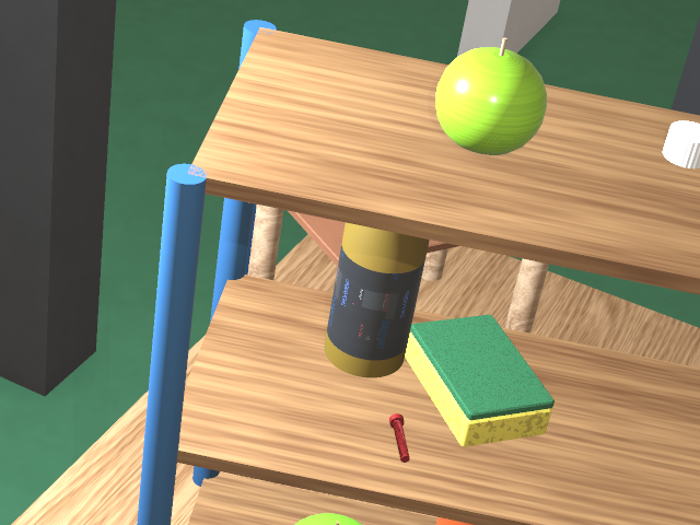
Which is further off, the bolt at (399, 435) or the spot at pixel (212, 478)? the spot at pixel (212, 478)
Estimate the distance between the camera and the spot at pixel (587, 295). about 143.1 centimeters
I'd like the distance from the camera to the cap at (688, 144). about 83.0 centimeters
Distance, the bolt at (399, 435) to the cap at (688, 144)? about 25.2 centimeters
